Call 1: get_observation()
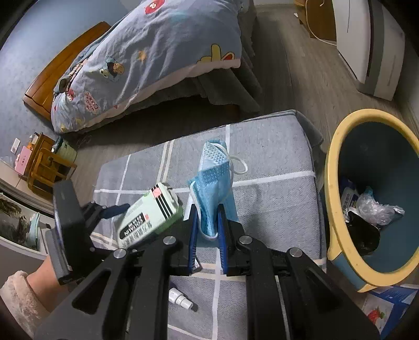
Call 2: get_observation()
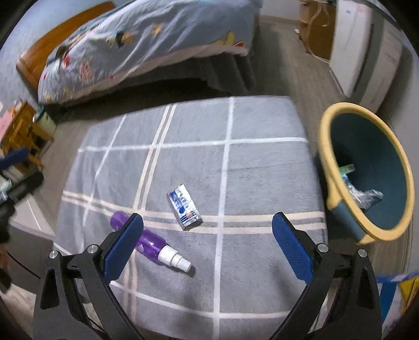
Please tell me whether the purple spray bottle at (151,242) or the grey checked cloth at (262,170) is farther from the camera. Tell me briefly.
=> Farther: the grey checked cloth
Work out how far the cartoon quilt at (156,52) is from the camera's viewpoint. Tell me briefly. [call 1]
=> Estimated at 0.313 meters.
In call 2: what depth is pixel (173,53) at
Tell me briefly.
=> Close to 0.361 meters.
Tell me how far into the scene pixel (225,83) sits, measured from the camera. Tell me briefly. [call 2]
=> Pixel (225,83) sits about 0.468 meters away.
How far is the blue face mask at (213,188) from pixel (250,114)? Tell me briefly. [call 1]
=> I'd say 0.524 meters.
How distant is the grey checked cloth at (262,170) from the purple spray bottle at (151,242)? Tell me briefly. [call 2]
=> Around 0.173 meters, point to point.
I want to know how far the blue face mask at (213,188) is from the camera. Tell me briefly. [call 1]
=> 0.107 meters from the camera.
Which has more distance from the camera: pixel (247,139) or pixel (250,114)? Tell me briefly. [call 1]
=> Pixel (250,114) is the more distant one.
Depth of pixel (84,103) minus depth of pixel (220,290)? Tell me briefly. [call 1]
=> 0.491 meters behind.
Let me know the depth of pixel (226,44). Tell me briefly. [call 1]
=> About 0.245 meters.
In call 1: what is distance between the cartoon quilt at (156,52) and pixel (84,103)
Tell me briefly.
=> Looks like 0.683 meters.
